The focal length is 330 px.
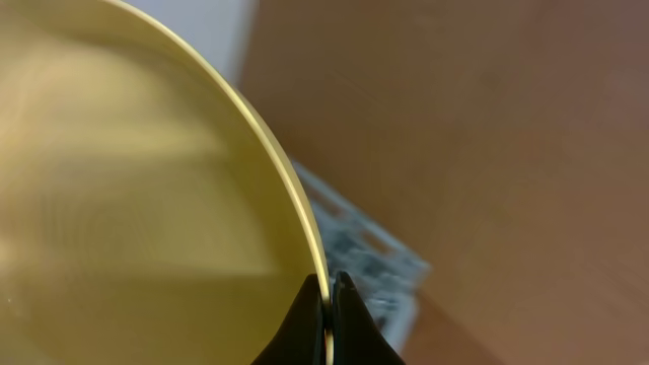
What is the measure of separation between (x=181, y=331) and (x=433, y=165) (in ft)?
1.420

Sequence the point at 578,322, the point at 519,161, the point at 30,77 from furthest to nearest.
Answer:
the point at 578,322 > the point at 519,161 > the point at 30,77

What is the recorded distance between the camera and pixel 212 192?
0.129 metres

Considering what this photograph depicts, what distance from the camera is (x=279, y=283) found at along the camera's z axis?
0.123 m

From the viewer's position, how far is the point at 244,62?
1.994ft

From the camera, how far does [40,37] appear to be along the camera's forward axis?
0.120m

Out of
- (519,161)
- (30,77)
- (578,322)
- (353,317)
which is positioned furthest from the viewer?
(578,322)

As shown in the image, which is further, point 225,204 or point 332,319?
point 225,204

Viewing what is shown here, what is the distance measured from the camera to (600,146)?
385 mm

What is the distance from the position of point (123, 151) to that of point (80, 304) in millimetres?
73

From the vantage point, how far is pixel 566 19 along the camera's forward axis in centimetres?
36.2

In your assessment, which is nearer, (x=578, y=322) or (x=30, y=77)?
(x=30, y=77)

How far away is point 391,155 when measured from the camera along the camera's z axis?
52.4 centimetres

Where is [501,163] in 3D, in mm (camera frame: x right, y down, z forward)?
(246, -24, 447)

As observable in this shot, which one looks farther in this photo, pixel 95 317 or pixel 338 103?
pixel 338 103

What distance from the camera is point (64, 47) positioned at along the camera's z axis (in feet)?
0.397

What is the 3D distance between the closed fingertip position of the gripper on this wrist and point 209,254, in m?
0.059

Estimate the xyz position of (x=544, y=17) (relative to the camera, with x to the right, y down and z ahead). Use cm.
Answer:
(25.4, -18.6, 37.1)

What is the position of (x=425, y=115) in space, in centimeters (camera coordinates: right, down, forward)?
(15.0, -9.5, 47.6)

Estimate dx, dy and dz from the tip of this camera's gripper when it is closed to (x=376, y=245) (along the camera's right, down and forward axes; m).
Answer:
(0.086, 0.066, 0.416)

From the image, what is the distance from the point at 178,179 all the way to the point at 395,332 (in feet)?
1.559

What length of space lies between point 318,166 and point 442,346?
363 mm

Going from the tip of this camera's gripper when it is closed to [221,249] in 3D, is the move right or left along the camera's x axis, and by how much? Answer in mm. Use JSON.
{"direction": "left", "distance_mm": 40}

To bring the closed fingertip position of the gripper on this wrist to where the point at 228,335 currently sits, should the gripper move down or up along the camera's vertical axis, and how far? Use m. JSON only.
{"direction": "down", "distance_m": 0.027}

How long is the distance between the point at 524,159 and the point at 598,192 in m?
0.090

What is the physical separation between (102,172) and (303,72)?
458 millimetres

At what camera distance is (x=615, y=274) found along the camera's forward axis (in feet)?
1.393
